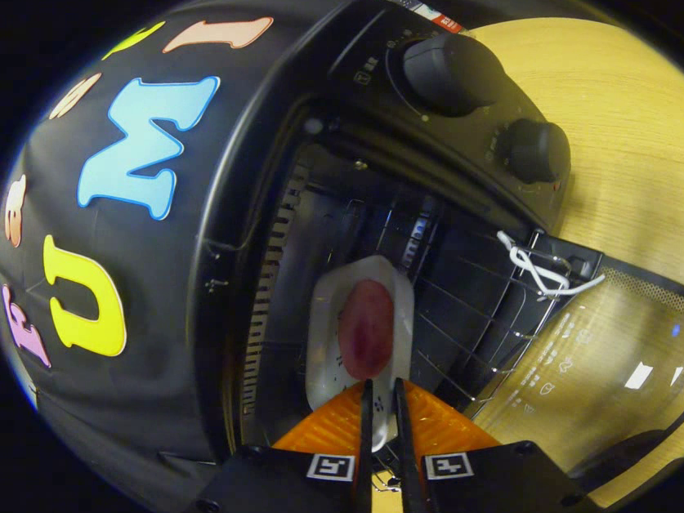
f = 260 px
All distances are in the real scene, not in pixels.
(1) How far apart, point to point, are pixel (439, 275) and pixel (483, 142)?
Solution: 121 millimetres
(2) Give me the range from the camera to pixel (511, 116).
Solution: 83 millimetres
(3) What's the distance from my viewpoint to pixel (333, 416)?
Solution: 95 millimetres
(4) Is pixel (483, 142) less than 54 millimetres from the camera? True or false?
Solution: false
